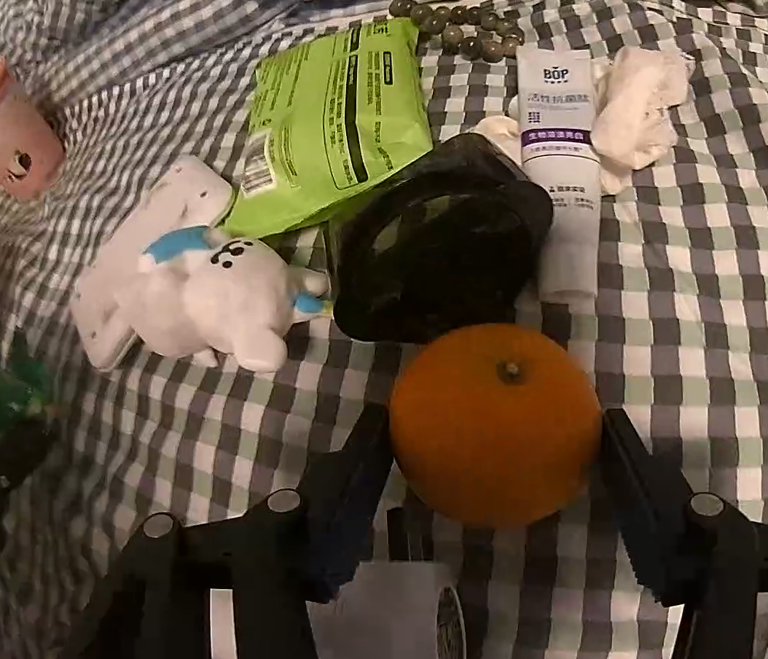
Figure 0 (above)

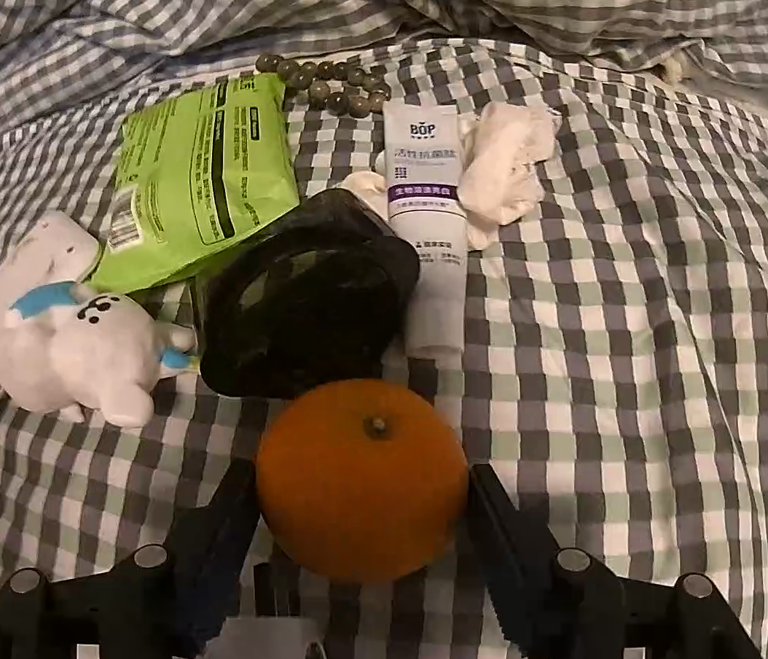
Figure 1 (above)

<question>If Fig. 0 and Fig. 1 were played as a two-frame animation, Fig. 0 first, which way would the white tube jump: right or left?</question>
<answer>left</answer>
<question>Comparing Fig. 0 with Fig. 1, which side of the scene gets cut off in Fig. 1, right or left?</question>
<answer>left</answer>
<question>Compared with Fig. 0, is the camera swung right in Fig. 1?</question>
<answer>yes</answer>
